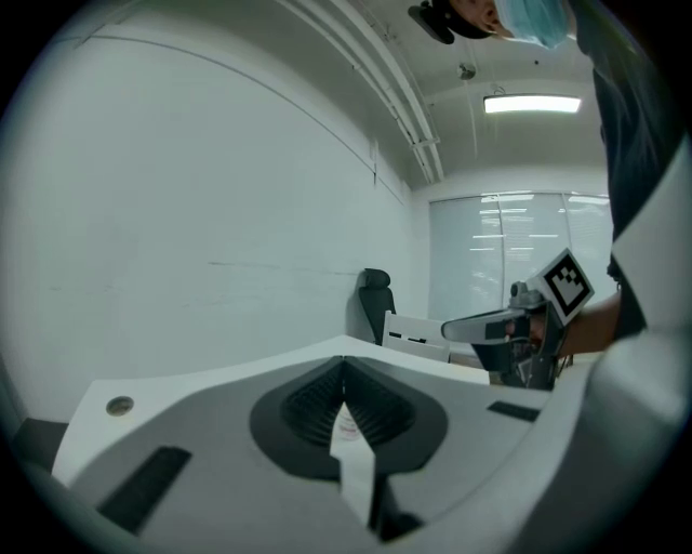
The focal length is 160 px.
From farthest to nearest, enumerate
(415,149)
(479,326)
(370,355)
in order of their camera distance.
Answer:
(415,149)
(370,355)
(479,326)

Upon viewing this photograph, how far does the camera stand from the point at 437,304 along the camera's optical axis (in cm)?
240.9

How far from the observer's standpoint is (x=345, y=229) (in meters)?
1.184

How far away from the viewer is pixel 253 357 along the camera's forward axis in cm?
66.0

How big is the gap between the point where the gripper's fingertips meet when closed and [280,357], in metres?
0.487

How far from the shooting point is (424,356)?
0.740 metres

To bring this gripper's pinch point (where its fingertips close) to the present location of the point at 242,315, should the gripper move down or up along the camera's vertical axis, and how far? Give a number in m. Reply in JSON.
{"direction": "down", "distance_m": 0.115}

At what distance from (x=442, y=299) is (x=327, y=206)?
2.295m

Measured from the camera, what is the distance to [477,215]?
2.044 metres

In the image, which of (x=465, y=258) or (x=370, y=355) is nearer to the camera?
(x=370, y=355)

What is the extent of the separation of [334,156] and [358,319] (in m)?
1.318

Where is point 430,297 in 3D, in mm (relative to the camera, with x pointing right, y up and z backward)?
(1395, -331, -2481)

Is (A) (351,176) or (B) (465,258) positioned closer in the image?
(A) (351,176)

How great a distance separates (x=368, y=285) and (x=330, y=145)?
1.121 metres

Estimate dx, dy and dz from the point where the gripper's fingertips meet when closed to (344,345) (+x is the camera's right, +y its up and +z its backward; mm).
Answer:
(-13, -226, -520)

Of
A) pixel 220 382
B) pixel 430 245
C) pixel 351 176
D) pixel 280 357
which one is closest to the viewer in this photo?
pixel 220 382

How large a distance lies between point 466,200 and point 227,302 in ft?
10.455

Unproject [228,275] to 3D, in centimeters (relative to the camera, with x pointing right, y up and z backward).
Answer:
(-48.0, 0.6, -58.6)

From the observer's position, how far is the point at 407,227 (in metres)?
2.362

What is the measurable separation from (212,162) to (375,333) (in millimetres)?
1358

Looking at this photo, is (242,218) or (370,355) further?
(242,218)

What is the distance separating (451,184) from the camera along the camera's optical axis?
2.260m

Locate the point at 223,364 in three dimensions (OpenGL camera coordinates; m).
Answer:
(-0.519, -0.371, -0.547)

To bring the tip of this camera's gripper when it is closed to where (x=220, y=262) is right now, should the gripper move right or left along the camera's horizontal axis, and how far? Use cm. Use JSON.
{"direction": "left", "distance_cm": 51.1}

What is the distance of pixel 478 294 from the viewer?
2023mm

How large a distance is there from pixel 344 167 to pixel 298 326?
1.215 meters

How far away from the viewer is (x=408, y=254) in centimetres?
241.1
